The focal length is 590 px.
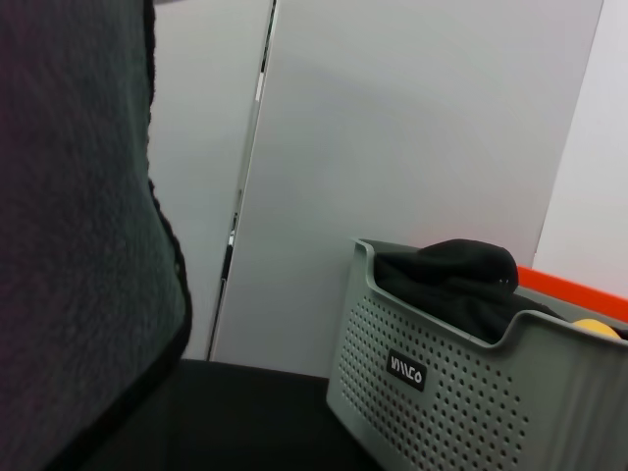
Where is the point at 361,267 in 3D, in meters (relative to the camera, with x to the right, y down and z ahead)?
(0.042, 0.031, 0.611)

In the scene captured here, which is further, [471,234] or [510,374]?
[471,234]

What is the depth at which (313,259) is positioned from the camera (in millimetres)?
700

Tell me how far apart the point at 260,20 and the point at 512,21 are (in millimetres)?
301

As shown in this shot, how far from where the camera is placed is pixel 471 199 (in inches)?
28.95

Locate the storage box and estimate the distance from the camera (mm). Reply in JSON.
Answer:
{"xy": [442, 392], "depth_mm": 504}

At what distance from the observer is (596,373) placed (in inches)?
16.47

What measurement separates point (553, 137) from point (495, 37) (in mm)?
147

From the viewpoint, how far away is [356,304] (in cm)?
61.8

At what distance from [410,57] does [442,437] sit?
420 mm

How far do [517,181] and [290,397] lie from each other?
38.4 cm

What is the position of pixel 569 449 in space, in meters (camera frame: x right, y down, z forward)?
(0.179, 0.153, 0.431)

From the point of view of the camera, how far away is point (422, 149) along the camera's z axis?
71.0 cm

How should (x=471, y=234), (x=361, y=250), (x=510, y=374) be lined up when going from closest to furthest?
(x=510, y=374) < (x=361, y=250) < (x=471, y=234)

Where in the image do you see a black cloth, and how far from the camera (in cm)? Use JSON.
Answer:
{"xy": [457, 275], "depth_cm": 55.9}

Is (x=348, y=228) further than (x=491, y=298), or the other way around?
(x=348, y=228)

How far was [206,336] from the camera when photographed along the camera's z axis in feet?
2.253

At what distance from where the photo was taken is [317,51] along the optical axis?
26.15 inches

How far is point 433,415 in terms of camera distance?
1.675ft
